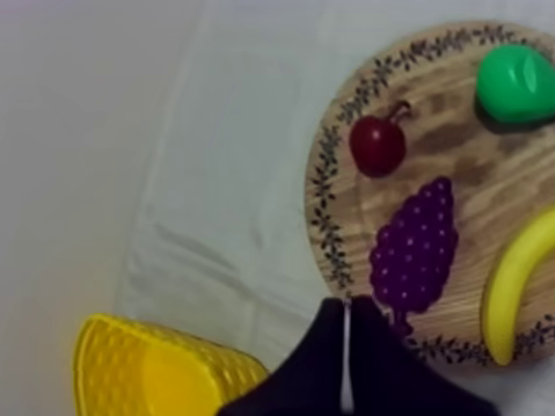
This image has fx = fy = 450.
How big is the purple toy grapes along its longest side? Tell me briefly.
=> 12.1 centimeters or so.
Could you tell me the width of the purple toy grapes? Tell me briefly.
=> roughly 6.5 centimeters
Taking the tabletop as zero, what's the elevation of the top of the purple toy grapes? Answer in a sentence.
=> It reaches 5.2 centimeters.
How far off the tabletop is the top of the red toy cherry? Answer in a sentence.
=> Its top is 4.8 centimeters up.
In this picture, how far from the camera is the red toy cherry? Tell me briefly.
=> Around 38.7 centimeters.
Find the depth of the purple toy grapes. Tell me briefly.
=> 36.0 centimeters.
